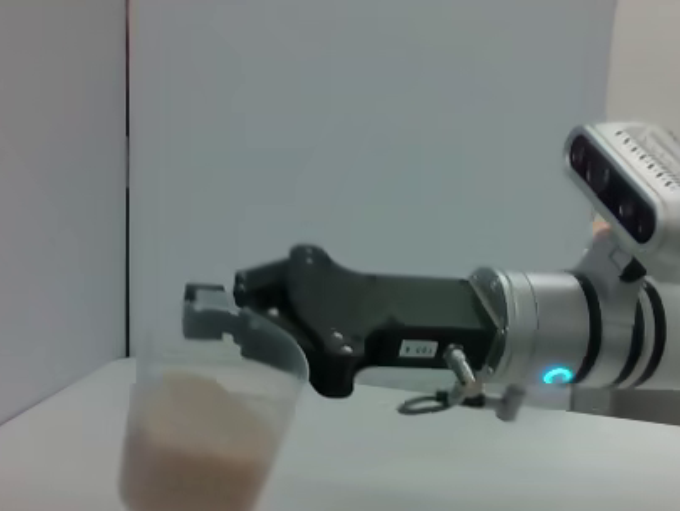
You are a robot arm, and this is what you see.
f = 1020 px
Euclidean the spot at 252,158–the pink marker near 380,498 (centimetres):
Not found.
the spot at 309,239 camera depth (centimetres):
89.7
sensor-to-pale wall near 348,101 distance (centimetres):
86.6
